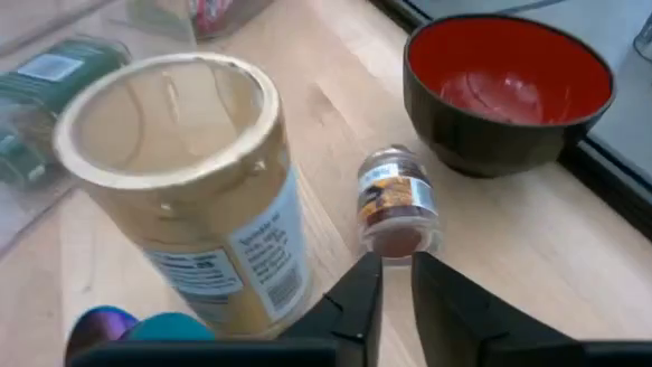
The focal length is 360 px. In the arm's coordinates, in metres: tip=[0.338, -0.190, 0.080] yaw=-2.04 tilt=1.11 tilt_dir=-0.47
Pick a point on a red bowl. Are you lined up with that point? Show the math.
Red bowl: at (510, 91)
Spot straight below the gripper: (379, 361)
Offset right in the picture: about 0.084 m
Offset up in the picture: about 0.148 m
Picture right, in the arm's axes = (cos(yaw), sin(yaw)) = (cos(-2.04), sin(-2.04)) = (-0.452, -0.892)
Picture up, in the arm's axes = (-sin(yaw), cos(yaw)) = (0.892, -0.452)
Move = offset right * picture right + offset up * picture up = 0.084 * (-0.452, -0.892) + 0.148 * (0.892, -0.452) = (0.094, -0.142) m
New position = tip + move = (0.338, -0.190) + (0.094, -0.142) = (0.432, -0.332) m
Distance to move = sqrt(0.094^2 + (-0.142)^2) = 0.170 m
Lined up (within 0.02 m)? 0.170 >= 0.02, so no
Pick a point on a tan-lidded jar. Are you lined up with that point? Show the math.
Tan-lidded jar: at (172, 147)
Spot straight below the gripper: (379, 361)
Offset right in the picture: about -0.068 m
Offset up in the picture: about 0.026 m
Picture right, in the arm's axes = (cos(yaw), sin(yaw)) = (cos(-2.04), sin(-2.04)) = (-0.452, -0.892)
Picture up, in the arm's axes = (-sin(yaw), cos(yaw)) = (0.892, -0.452)
Move = offset right * picture right + offset up * picture up = -0.068 * (-0.452, -0.892) + 0.026 * (0.892, -0.452) = (0.054, 0.049) m
New position = tip + move = (0.338, -0.190) + (0.054, 0.049) = (0.392, -0.141) m
Distance to move = sqrt(0.054^2 + 0.049^2) = 0.073 m
Lined up (within 0.02 m)? 0.073 >= 0.02, so no
